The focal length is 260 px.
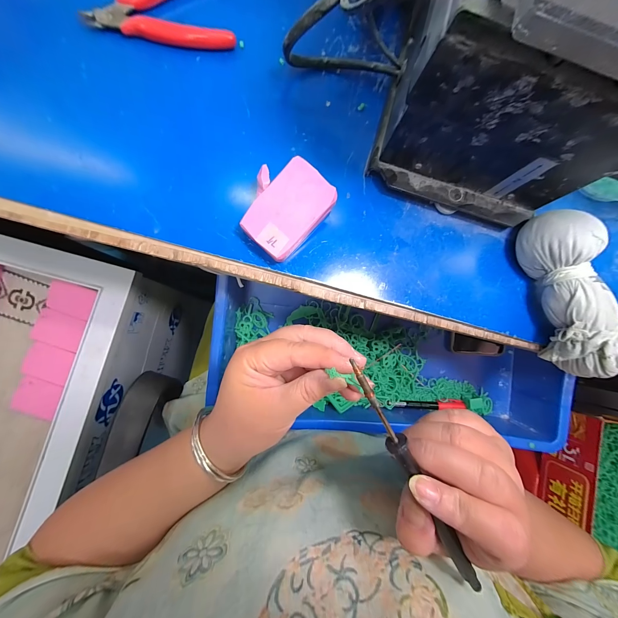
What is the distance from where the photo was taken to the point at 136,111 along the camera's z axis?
22.4 cm

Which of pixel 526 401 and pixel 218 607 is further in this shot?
pixel 526 401

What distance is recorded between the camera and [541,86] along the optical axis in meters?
0.136

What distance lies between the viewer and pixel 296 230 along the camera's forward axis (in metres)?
0.208

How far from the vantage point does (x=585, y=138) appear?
155 mm

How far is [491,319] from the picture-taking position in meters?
0.240

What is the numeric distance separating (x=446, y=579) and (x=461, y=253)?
0.799 ft

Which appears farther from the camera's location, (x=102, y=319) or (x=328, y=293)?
(x=102, y=319)

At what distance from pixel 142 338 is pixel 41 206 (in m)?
0.262

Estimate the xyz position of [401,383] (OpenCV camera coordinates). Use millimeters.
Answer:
(131, 105, 372)

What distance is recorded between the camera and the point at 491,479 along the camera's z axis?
0.413ft

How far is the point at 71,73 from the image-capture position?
222 mm

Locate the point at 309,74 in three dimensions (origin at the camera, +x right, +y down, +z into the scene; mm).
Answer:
(0, -216, 241)

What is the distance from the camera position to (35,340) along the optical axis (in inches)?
14.38

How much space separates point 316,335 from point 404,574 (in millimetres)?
163

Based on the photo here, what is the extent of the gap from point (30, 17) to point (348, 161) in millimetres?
297

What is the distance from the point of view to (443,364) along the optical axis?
0.385 meters

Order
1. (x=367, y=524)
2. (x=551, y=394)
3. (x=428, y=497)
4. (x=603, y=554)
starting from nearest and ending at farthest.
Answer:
(x=428, y=497), (x=367, y=524), (x=603, y=554), (x=551, y=394)

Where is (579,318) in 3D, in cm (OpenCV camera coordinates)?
(21.3, 0.7, 20.6)

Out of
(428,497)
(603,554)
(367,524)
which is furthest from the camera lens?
(603,554)

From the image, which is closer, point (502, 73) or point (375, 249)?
point (502, 73)

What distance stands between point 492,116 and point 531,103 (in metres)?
0.018

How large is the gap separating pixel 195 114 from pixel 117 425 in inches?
15.01
